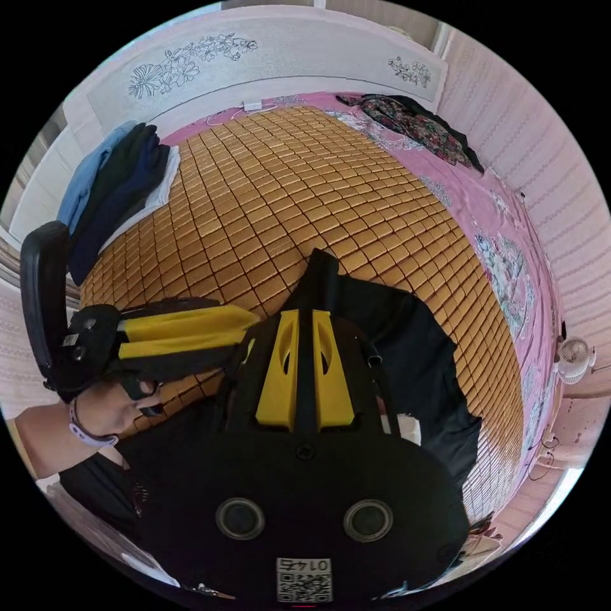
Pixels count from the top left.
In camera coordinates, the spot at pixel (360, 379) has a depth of 7.1 cm.
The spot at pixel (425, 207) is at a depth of 25.4 cm.
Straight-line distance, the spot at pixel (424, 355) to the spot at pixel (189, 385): 28.6 cm.
